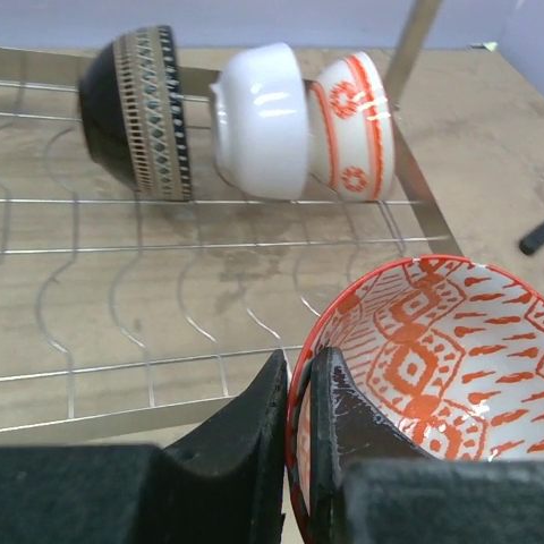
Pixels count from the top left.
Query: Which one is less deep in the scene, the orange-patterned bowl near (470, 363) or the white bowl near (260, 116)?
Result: orange-patterned bowl
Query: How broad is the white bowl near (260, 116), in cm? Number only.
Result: 6.2
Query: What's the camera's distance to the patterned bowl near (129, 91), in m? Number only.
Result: 0.274
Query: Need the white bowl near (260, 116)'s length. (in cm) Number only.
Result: 9.7
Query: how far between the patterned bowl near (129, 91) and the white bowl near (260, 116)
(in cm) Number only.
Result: 7.7
